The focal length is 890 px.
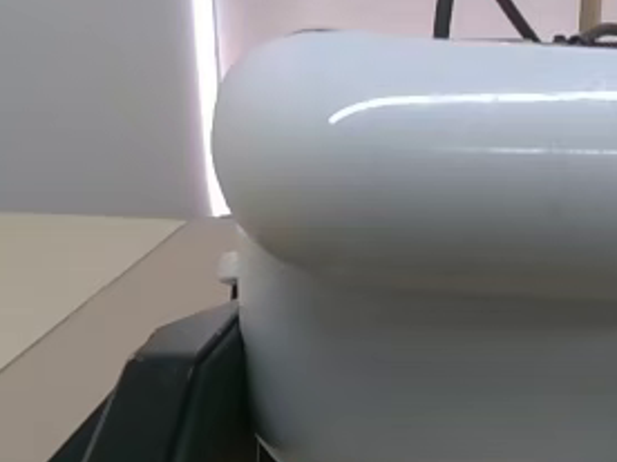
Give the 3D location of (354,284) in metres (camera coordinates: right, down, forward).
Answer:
(0.004, 0.005, 0.082)

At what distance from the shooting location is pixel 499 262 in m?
0.075

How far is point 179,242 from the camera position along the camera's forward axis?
69.9 centimetres

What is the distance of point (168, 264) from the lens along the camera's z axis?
2.133 ft

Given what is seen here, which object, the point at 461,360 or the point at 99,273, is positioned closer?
the point at 461,360

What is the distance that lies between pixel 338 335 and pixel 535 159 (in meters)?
0.028

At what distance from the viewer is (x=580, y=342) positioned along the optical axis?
3.26 inches

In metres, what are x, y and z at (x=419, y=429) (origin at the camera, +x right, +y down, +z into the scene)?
(0.011, 0.020, 0.089)

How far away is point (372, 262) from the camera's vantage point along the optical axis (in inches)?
3.04

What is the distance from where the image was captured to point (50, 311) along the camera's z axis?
573mm

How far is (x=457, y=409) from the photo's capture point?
0.286ft

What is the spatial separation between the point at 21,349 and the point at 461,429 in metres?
0.469

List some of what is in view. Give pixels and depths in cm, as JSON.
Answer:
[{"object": "case", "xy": [504, 282], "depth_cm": 7.7}]

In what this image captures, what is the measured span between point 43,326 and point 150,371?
488 mm

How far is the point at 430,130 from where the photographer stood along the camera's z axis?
0.073 meters

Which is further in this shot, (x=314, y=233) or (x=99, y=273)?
(x=99, y=273)

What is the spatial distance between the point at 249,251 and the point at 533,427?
1.32 inches
